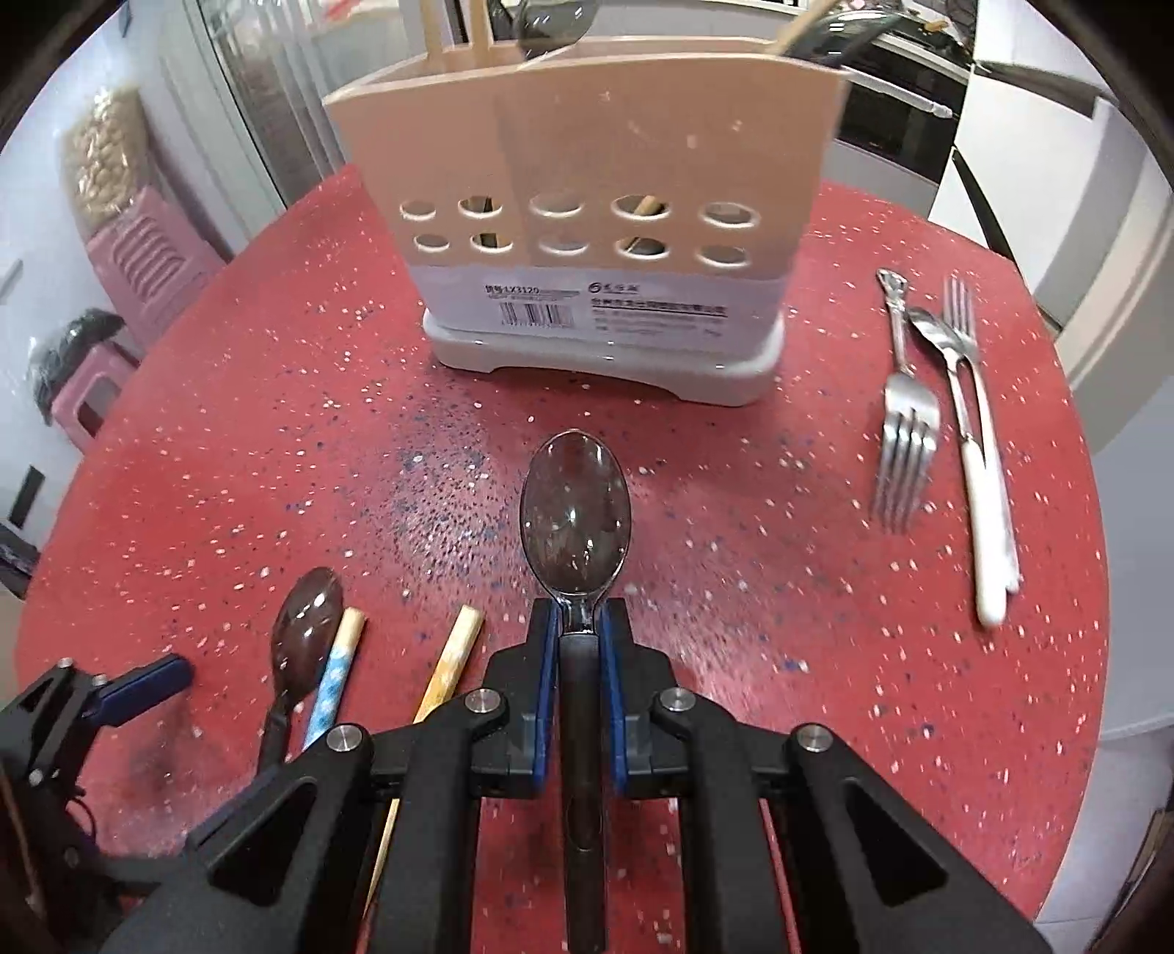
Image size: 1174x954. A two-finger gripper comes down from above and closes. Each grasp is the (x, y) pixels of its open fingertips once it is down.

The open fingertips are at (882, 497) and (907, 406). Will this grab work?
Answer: No

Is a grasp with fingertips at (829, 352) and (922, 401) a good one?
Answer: No

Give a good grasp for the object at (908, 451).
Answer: [[847, 422], [941, 467]]

